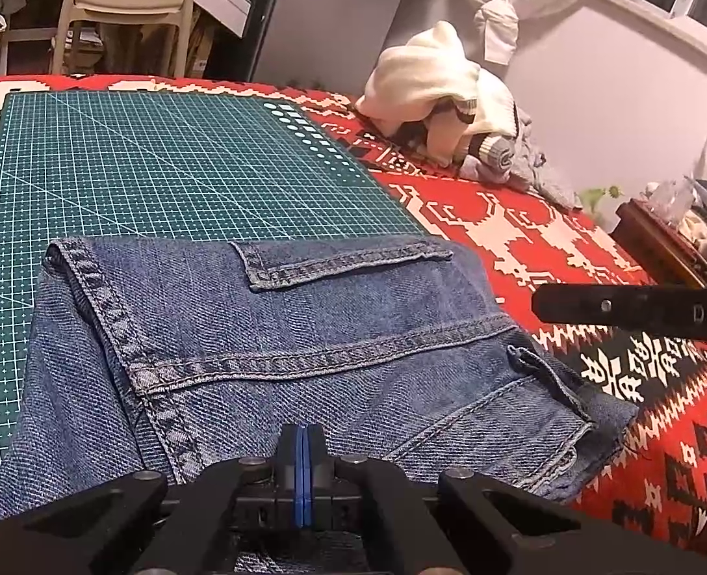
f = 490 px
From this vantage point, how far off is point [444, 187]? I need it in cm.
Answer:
About 46.5 centimetres.
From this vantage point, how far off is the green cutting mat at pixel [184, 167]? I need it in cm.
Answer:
About 32.2 centimetres.
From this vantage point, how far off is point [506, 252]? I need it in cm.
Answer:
About 40.2 centimetres.
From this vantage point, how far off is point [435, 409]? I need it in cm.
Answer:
About 18.7 centimetres.
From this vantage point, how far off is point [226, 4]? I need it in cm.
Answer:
About 143.8 centimetres.
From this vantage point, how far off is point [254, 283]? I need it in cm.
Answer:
About 20.2 centimetres.
